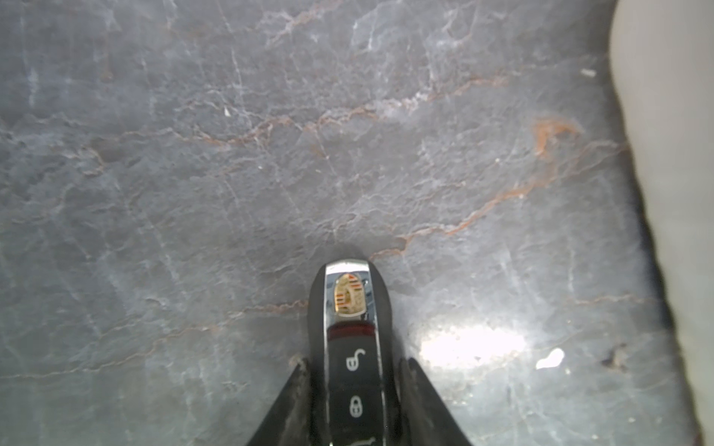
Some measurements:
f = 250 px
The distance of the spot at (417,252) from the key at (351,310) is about 33 millimeters.
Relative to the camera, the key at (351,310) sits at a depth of 83 millimeters.
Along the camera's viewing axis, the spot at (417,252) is 96 millimeters out.
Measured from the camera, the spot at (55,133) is 90 millimeters away.
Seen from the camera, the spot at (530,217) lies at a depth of 98 millimeters.
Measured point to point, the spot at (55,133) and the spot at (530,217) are 178 millimeters apart.
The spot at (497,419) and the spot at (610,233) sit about 82 millimeters from each other.
